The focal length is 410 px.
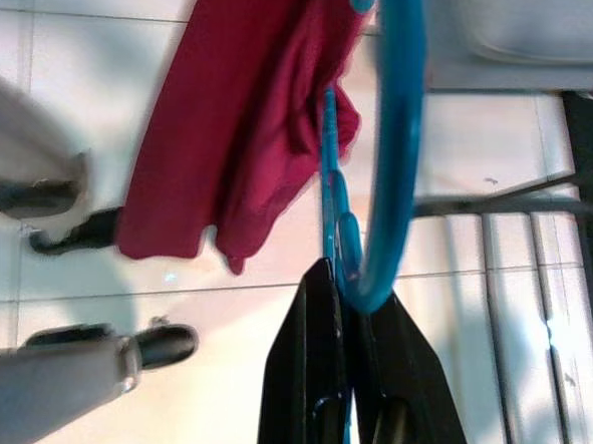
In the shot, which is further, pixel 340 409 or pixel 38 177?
pixel 38 177

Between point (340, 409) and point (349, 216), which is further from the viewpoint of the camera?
point (349, 216)

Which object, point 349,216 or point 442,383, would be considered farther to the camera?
point 349,216

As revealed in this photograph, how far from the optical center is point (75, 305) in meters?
0.753

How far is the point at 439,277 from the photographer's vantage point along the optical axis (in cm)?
89.1

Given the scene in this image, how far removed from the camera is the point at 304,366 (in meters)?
0.070

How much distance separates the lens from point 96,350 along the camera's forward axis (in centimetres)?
40.9

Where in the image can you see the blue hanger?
(392, 152)

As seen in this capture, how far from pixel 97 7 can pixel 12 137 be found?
682mm

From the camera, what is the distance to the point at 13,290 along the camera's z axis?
73.7cm

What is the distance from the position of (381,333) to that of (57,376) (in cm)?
35.1

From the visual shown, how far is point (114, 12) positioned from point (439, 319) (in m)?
0.961

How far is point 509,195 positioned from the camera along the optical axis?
703 mm

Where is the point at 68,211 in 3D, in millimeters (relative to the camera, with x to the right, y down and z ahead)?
(-255, -11, 460)

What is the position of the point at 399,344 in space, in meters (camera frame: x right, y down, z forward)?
(0.019, 0.022, 0.073)

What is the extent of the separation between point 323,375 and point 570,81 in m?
0.951

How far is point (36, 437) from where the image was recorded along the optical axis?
30.2 cm

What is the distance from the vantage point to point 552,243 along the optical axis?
3.117ft
